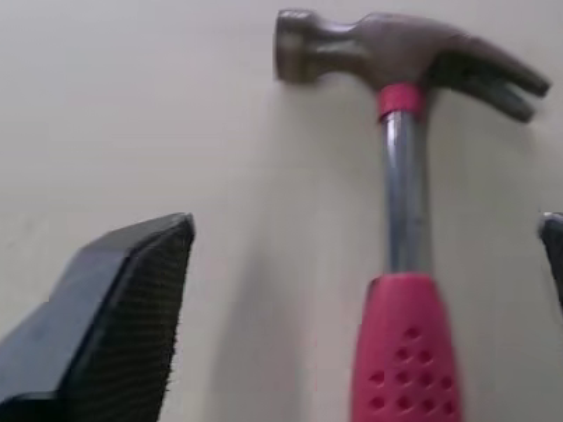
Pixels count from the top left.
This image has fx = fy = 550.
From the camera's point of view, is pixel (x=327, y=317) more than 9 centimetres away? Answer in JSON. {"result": true}
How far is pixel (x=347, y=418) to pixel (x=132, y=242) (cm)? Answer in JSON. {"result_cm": 5.5}
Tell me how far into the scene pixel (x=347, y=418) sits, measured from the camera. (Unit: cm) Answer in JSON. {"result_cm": 10.7}
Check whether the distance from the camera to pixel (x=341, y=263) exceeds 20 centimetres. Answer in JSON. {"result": false}
